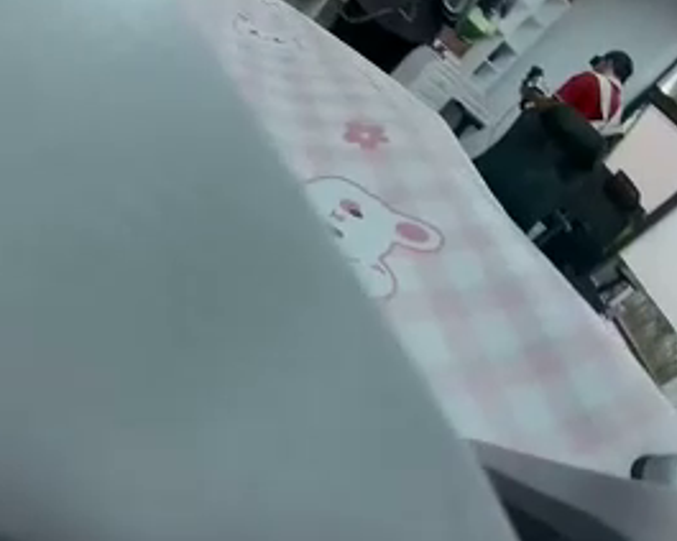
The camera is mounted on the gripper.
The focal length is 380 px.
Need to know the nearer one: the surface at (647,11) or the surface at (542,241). surface at (542,241)
